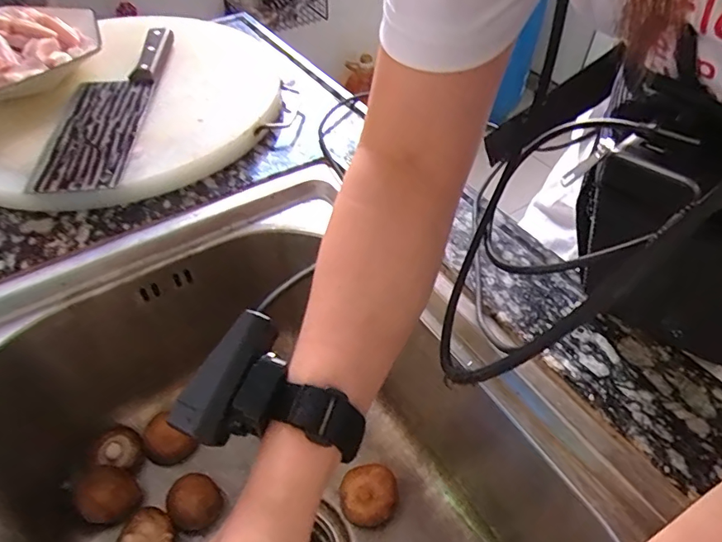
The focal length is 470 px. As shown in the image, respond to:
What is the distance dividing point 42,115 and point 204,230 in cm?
32.4

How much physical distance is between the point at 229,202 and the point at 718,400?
0.408 meters

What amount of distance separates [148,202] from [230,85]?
0.323 metres

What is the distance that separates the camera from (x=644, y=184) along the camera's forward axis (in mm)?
330

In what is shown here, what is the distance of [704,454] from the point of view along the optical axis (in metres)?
0.287

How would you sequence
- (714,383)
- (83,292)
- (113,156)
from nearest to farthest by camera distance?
(714,383) → (83,292) → (113,156)

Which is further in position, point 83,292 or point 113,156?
point 113,156

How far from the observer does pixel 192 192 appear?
448mm

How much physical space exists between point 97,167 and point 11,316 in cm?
14.7

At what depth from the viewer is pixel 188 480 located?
436 mm

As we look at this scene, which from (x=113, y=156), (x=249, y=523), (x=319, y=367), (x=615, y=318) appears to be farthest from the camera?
(x=113, y=156)

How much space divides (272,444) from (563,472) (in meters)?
0.186

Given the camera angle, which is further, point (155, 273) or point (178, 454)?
point (178, 454)

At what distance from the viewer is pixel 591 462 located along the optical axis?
294 mm

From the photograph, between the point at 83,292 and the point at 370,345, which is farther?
the point at 83,292

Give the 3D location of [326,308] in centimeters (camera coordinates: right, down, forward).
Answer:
(-1.9, 2.1, 26.3)

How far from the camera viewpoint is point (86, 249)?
0.401m

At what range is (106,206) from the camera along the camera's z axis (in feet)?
1.417

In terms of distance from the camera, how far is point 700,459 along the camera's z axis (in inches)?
11.24

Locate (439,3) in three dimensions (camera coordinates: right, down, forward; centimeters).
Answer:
(3.5, -12.1, 21.6)

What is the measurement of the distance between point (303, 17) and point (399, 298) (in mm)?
1358

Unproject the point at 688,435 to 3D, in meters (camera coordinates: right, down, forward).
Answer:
(0.203, 0.102, 0.295)

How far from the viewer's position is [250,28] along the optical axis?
0.710 m
